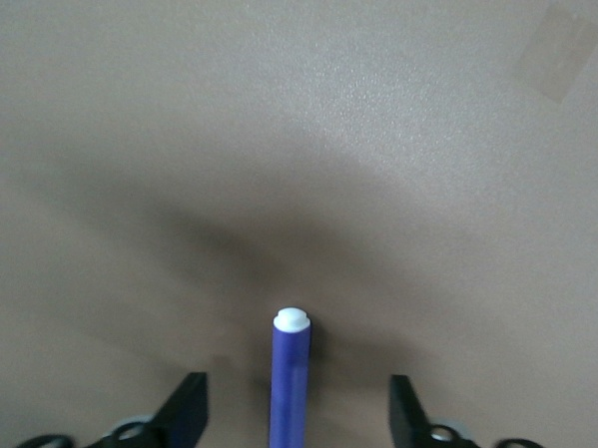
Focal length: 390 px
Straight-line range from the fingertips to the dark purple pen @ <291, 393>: 0.8 centimetres.
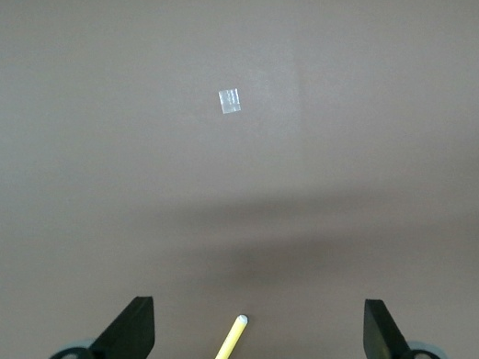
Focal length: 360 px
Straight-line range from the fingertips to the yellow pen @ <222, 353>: 38.5 centimetres.
